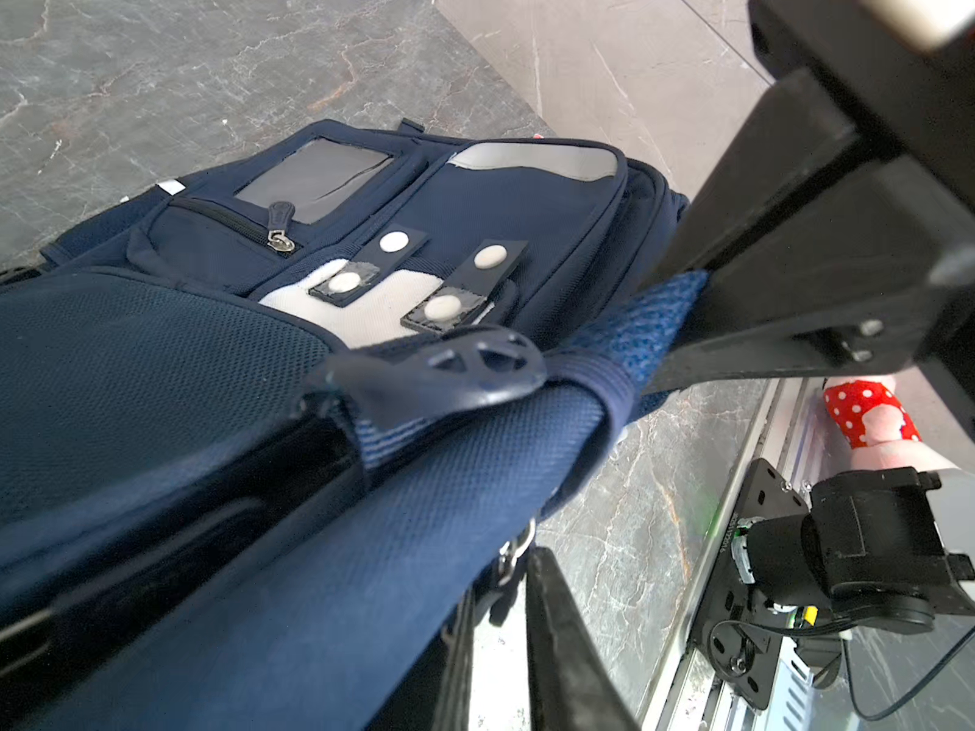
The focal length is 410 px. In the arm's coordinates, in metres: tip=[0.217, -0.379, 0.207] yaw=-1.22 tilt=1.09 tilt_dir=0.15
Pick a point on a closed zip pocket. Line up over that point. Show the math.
Closed zip pocket: at (280, 238)
Spot straight below the gripper: (376, 618)
Offset right in the picture ≈ -0.095 m
Offset up in the picture ≈ 0.176 m
Picture right, in the arm's axes = (cos(yaw), sin(yaw)) = (cos(-1.22), sin(-1.22)) = (0.344, -0.939)
Picture up, in the arm's axes = (-sin(yaw), cos(yaw)) = (0.939, 0.344)
Move = offset right * picture right + offset up * picture up = -0.095 * (0.344, -0.939) + 0.176 * (0.939, 0.344) = (0.133, 0.150) m
New position = tip + move = (0.217, -0.379) + (0.133, 0.150) = (0.350, -0.229) m
Distance to move = sqrt(0.133^2 + 0.150^2) = 0.200 m
Lined up already (within 0.02 m)? 0.200 >= 0.02, so no
